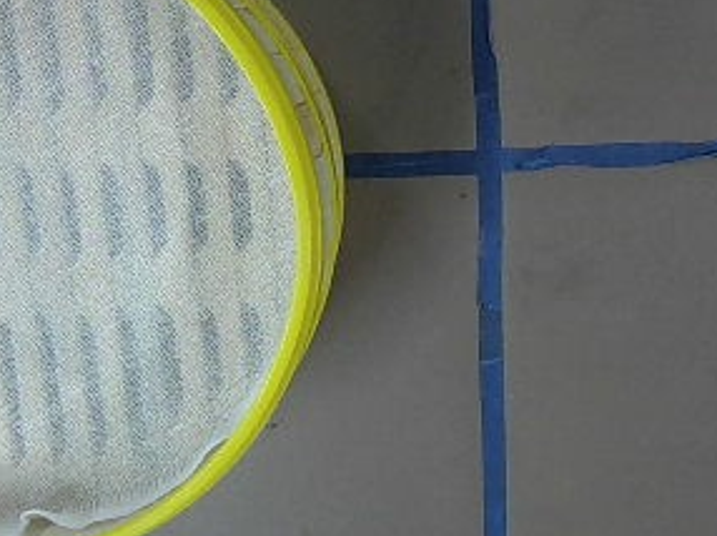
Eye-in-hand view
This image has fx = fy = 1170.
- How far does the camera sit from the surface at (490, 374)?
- 487 millimeters
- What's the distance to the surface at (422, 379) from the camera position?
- 489 millimeters
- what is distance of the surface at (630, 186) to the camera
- 468 millimeters
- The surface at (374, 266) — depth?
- 480 millimeters
